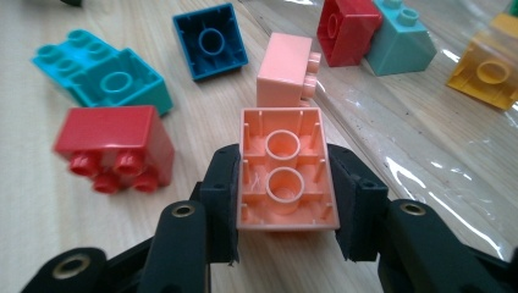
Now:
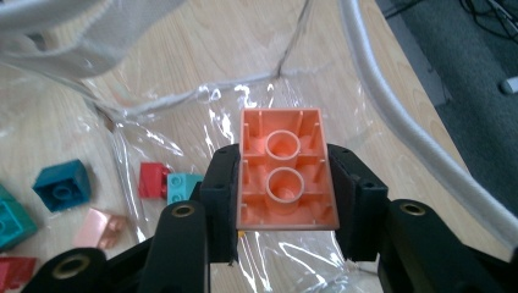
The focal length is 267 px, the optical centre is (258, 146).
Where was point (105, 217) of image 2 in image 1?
[303, 42]
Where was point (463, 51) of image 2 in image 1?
out of view
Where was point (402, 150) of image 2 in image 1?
out of view
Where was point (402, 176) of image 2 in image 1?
out of view
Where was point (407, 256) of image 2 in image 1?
on the gripper
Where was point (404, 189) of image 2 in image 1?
out of view
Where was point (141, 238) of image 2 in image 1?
[344, 114]
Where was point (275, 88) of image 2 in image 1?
out of view
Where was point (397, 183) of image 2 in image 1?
out of view
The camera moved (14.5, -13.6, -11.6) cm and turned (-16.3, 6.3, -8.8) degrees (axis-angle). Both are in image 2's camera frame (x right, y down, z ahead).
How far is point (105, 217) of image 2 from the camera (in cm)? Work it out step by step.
Same point in image 1: (303, 42)
Lens distortion: small
Corrected for the turn = (303, 42) rotated by (16.3, -6.3, 8.8) degrees = (302, -48)
Disparity in y = -48 - 217 = -265 px
Pixels from centre = -48 - 146 = -194 px
Depth = (focal length · move down - pixels from centre · move ahead) / disparity = (267 · (-13.6) - (-194) · (-11.6)) / (-265) = (-3631.2 - 2250.4) / (-265) = -5881.6 / (-265) = 22.2 cm
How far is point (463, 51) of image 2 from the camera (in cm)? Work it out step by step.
Same point in image 1: out of view, so can't triangulate
Depth by eye ≈ 125.0 cm
